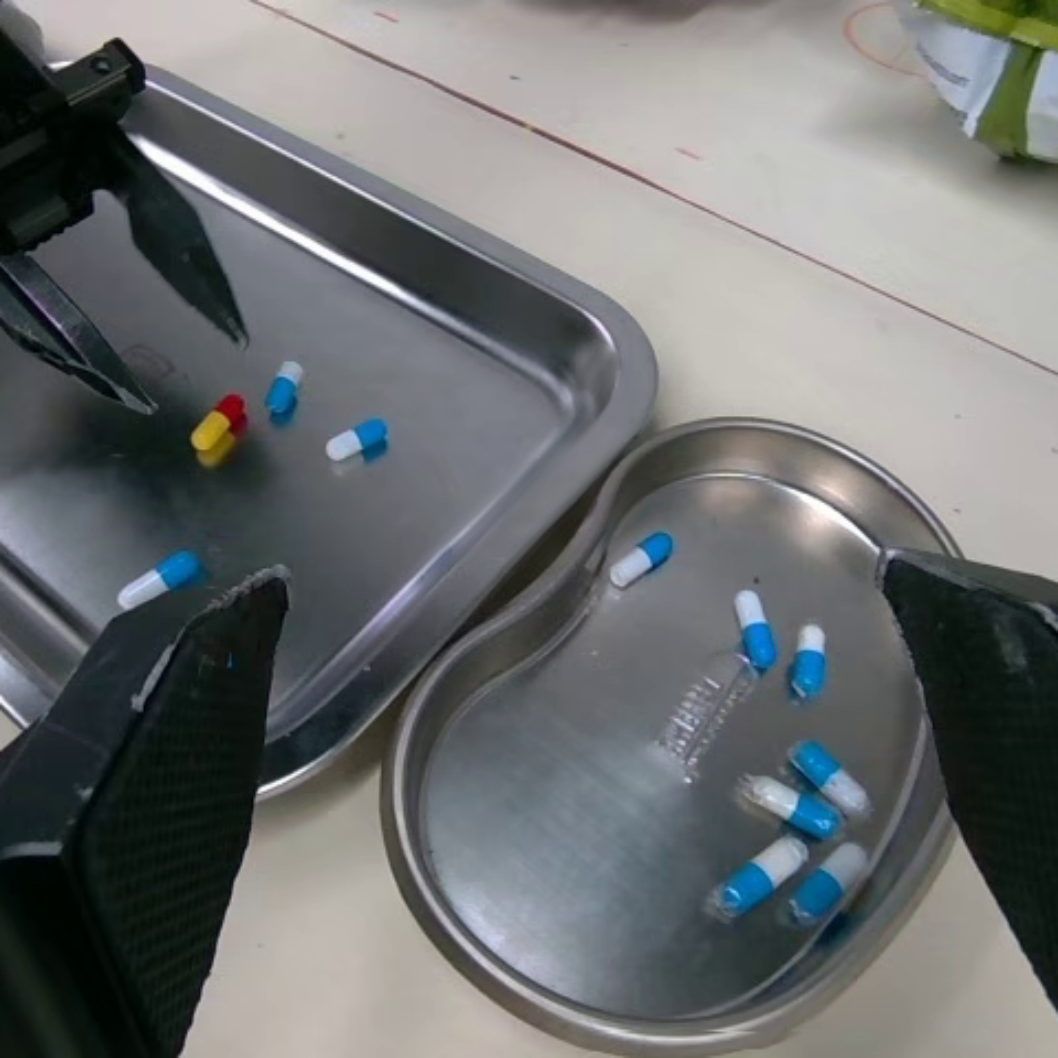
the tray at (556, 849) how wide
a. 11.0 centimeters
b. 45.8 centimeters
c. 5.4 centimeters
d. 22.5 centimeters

a. 11.0 centimeters

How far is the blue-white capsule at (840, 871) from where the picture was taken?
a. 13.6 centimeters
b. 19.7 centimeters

b. 19.7 centimeters

